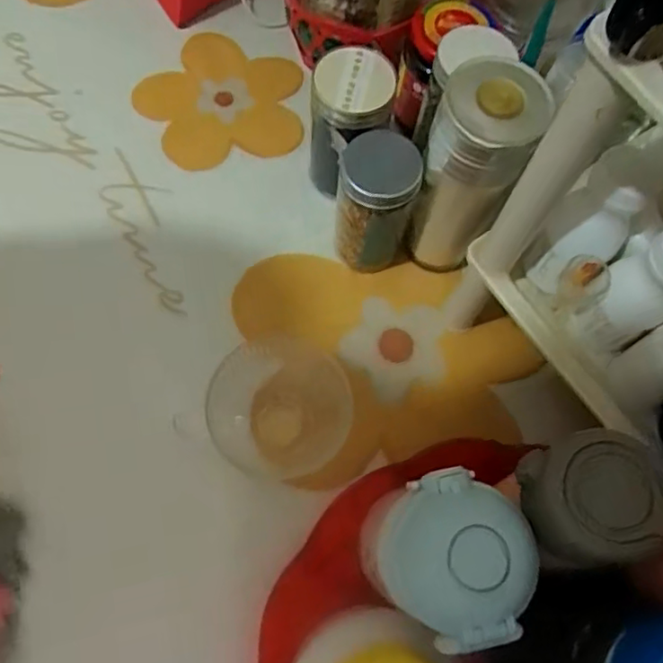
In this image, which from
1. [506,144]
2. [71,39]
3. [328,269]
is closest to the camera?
[506,144]

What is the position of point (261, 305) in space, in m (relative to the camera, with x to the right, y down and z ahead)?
(-0.062, -0.023, 0.549)

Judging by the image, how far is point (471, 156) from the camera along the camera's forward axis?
398 millimetres

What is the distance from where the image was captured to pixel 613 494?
0.943 feet

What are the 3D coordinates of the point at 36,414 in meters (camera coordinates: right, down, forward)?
(-0.266, 0.075, 0.559)

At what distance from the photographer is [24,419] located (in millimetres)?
558

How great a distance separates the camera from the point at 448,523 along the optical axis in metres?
0.295

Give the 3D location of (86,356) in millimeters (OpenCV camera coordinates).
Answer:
(-220, 22, 557)

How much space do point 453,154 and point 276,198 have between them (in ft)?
0.671

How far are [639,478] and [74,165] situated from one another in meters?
0.518

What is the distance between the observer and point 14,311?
1.765 feet

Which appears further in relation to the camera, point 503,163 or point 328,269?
point 328,269

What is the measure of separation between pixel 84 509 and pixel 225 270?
25.5 centimetres

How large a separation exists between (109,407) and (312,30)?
1.261ft

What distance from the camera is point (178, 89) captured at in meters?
0.604

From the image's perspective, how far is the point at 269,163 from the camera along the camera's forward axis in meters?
0.576

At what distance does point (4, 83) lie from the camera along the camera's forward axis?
59.4cm

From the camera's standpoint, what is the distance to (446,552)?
0.953 ft

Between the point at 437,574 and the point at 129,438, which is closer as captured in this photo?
the point at 437,574

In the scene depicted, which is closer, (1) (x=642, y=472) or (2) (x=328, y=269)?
(1) (x=642, y=472)

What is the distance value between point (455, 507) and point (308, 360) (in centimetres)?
21.6

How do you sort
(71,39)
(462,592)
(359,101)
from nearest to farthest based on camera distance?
1. (462,592)
2. (359,101)
3. (71,39)

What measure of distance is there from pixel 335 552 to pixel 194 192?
1.096 ft
